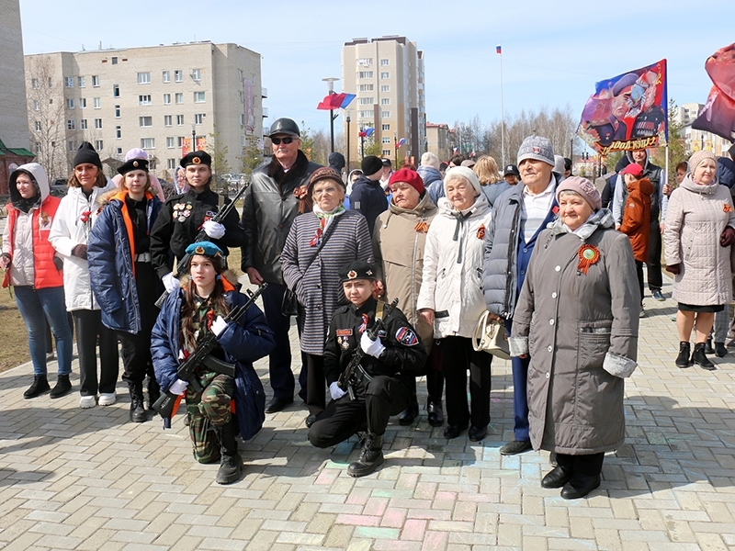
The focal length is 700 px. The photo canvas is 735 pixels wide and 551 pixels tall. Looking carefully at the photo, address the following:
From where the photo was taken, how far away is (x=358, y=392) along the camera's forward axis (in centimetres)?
472

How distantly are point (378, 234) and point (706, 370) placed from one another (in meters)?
3.50

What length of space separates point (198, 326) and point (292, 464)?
1147 millimetres

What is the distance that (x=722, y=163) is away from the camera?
719 cm

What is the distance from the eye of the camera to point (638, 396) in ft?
19.2

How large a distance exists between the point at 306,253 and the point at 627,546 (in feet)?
9.76

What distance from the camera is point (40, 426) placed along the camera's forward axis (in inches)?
222

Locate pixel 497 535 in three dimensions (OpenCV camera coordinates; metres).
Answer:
(0.68, 1.35, 3.64)

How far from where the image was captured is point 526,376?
4.66 m

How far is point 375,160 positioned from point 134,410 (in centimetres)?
453

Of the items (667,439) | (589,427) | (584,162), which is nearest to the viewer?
(589,427)

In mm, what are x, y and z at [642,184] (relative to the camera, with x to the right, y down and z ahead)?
(3579, -1189, 9102)

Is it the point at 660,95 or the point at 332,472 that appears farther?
the point at 660,95

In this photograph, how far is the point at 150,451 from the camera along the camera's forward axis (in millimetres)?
5059

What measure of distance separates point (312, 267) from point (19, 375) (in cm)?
387

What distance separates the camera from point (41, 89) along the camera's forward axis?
76.0 meters

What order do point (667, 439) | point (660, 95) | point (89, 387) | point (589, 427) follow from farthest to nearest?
point (660, 95) > point (89, 387) > point (667, 439) > point (589, 427)

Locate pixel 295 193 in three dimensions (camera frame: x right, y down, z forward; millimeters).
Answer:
(-593, -677, 5758)

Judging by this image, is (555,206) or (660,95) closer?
(555,206)

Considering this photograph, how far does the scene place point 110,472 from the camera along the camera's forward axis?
4684 millimetres

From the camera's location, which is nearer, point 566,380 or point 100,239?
point 566,380

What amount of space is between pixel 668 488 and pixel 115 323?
4.20 meters

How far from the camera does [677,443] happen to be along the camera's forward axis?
4.83m
